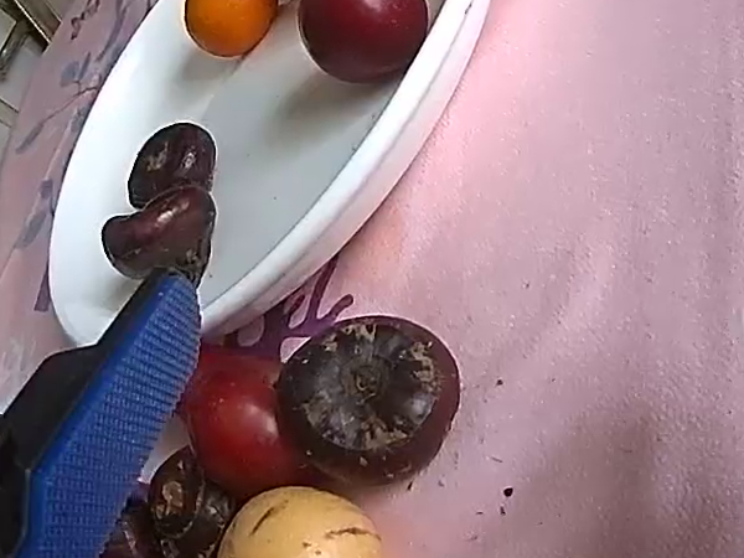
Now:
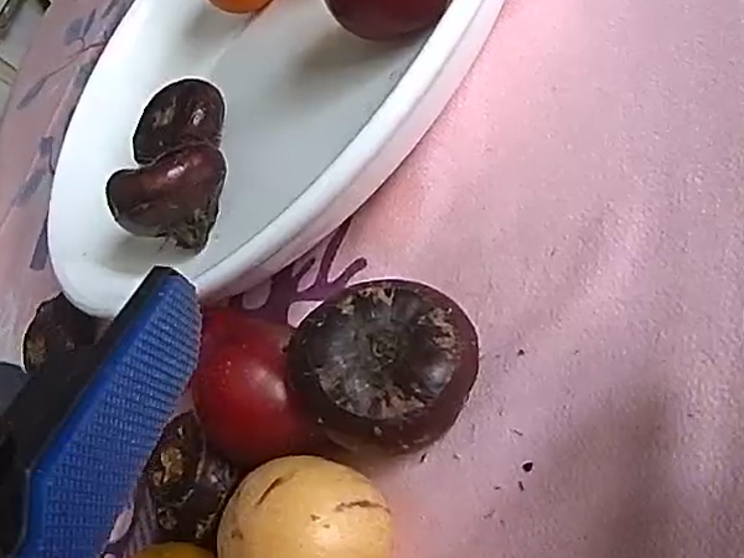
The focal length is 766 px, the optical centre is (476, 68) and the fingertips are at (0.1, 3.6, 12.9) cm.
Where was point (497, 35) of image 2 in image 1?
[471, 73]
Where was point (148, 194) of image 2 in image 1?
[140, 238]
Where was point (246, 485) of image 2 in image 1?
[242, 515]
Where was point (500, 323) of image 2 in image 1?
[479, 354]
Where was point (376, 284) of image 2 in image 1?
[359, 321]
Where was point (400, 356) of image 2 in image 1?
[382, 389]
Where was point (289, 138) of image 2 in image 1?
[275, 179]
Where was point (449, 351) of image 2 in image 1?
[429, 384]
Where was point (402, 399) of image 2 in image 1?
[385, 431]
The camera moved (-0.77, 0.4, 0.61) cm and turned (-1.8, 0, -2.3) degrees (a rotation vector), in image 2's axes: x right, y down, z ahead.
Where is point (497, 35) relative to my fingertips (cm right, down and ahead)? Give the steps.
Match in image 1: (471, 73)
Lens distortion: small
With the camera's turn undone = (471, 73) rotated by (1.8, 0, 2.3) degrees = (471, 49)
Shift in x = 471 - 497 = -26 px
Pixels from centre = 471 - 476 = -5 px
Depth = (focal length · move right - pixels from centre · move ahead) / shift = (766 · (-0.77) - (-5) · 0.61) / (-26) = (-589.82 - (-3.05)) / (-26) = -586.77 / (-26) = 22.6 cm
Right of the camera = (x - centre x) · depth / focal length = (497 - 476) · 22.6 / 766 = 0.6 cm
Down from the camera = (y - centre y) · depth / focal length = (35 - 68) · 22.6 / 766 = -1.0 cm
From the fingertips = (right, down, depth) - fingertips = (0.6, -1.0, 22.6) - (0.1, 3.6, 12.9) = (0.5, -4.6, 9.7) cm
Is that point where the fingertips would close? no
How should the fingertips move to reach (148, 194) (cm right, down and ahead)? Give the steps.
Match in image 1: (140, 238)
Lens distortion: too large to triangulate
Depth by eye ≈ 22.9 cm
Right of the camera ≈ -10.6 cm
Down from the camera ≈ 4.1 cm
From the fingertips = (right, down, depth) - fingertips = (-10.6, 4.1, 22.9) - (0.1, 3.6, 12.9) = (-10.7, 0.5, 10.0) cm
Is that point where the fingertips would close? no
